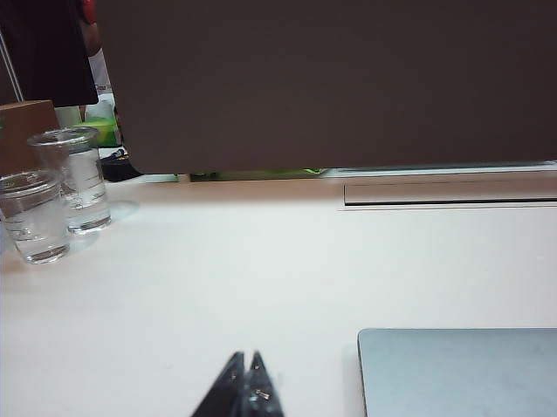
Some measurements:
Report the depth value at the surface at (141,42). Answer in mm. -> 670 mm
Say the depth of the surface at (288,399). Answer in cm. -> 29.7 cm
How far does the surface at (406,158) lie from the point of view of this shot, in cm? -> 70.5 cm
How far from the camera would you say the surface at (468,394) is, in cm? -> 26.2 cm
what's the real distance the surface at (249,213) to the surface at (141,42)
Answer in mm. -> 342 mm
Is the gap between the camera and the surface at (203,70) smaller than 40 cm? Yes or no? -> no
